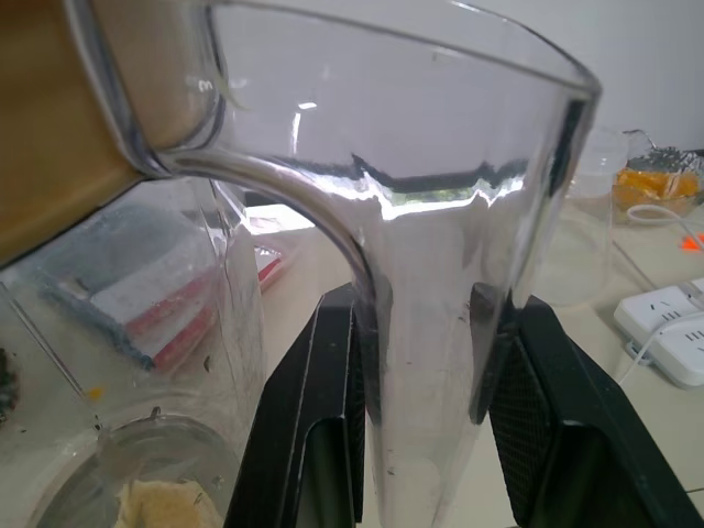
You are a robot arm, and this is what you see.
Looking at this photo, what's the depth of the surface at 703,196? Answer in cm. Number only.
50.3
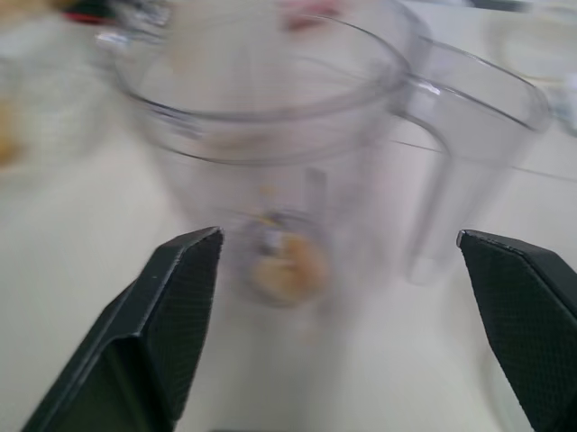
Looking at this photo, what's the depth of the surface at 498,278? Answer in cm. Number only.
8.1
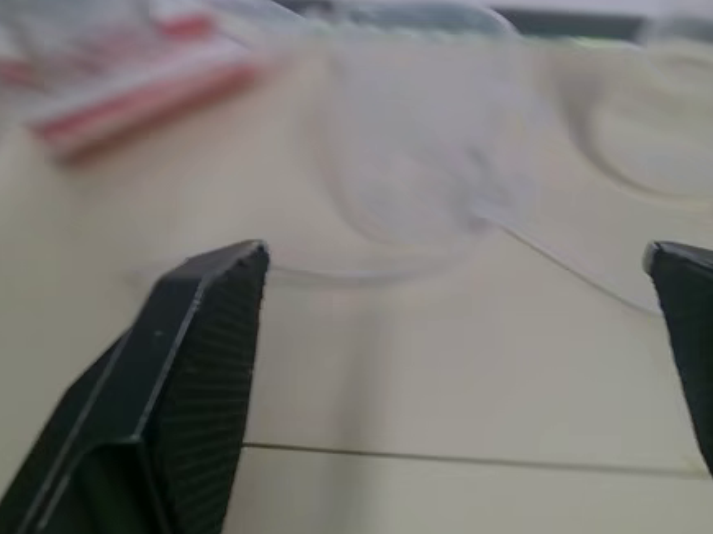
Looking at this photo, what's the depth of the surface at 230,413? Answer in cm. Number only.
8.0
